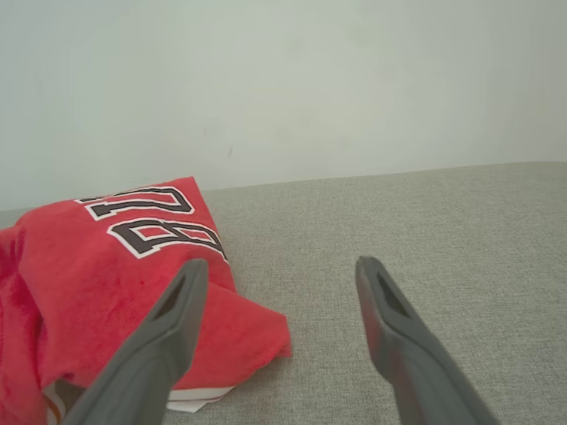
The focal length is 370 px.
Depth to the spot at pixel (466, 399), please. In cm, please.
roughly 6.2 cm
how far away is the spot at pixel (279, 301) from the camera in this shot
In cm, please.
roughly 24.2 cm
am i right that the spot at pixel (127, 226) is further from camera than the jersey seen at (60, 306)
yes
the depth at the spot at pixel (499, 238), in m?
roughly 0.282 m
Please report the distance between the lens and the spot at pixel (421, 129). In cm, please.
roughly 56.7 cm
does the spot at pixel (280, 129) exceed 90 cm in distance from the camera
no
